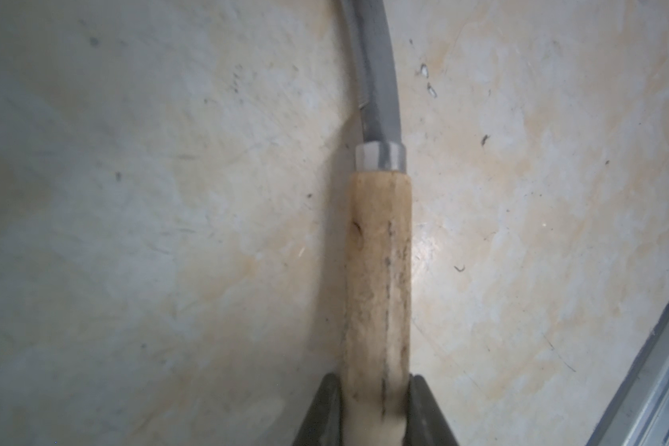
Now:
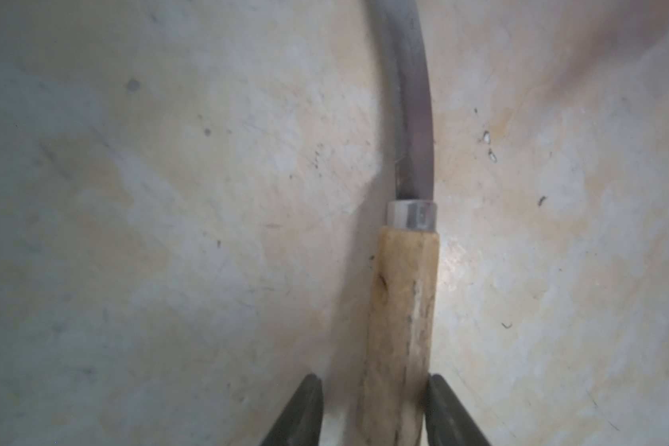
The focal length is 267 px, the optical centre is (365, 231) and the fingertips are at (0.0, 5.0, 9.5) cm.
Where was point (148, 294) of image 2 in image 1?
[25, 237]
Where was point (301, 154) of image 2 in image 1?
[216, 76]
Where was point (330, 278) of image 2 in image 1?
[261, 218]
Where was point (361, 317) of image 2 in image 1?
[302, 261]
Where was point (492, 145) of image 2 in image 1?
[430, 79]
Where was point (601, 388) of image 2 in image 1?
[555, 330]
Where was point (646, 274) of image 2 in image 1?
[588, 215]
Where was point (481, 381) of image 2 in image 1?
[438, 328]
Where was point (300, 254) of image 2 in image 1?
[223, 191]
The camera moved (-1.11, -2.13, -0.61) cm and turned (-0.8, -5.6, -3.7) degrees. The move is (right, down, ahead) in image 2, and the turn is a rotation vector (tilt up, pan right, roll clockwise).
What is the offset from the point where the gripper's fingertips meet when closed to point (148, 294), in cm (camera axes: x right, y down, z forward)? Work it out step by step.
Match in image 1: (25, 237)
Lens distortion: small
Without the rotation = (25, 237) rotated by (0.8, 5.6, 3.7) degrees = (86, 214)
Shift in y = 214 − 294 = -80 px
Pixels from centre = 214 − 231 = -17 px
Depth = (focal length × move down − pixels from centre × move ahead) ÷ shift = (267 × (-2.13) − (-17) × (-0.61)) ÷ (-80) = (-568.71 − 10.37) ÷ (-80) = -579.08 ÷ (-80) = 7.2 cm
Right of the camera = (x − centre x) × depth ÷ focal length = (148 − 365) × 7.2 ÷ 267 = -5.9 cm
Down from the camera = (y − centre y) × depth ÷ focal length = (294 − 231) × 7.2 ÷ 267 = 1.7 cm
From the fingertips = (right, down, depth) − fingertips = (-5.9, 1.7, 7.2) − (0.0, 5.0, 9.5) = (-5.9, -3.3, -2.3) cm
Between the fingers? no
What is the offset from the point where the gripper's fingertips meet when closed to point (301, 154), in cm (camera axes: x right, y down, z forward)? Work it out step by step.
Match in image 1: (216, 76)
Lens distortion: small
Without the rotation = (216, 76) rotated by (0.8, 5.6, 3.7) degrees = (257, 70)
Shift in y = 70 − 154 = -84 px
Pixels from centre = 70 − 231 = -161 px
Depth = (focal length × move down − pixels from centre × move ahead) ÷ shift = (267 × (-2.13) − (-161) × (-0.61)) ÷ (-84) = (-568.71 − 98.21) ÷ (-84) = -666.92 ÷ (-84) = 7.9 cm
Right of the camera ≈ -1.9 cm
Down from the camera ≈ -2.1 cm
From the fingertips = (right, down, depth) − fingertips = (-1.9, -2.1, 7.9) − (0.0, 5.0, 9.5) = (-1.9, -7.1, -1.6) cm
Between the fingers? no
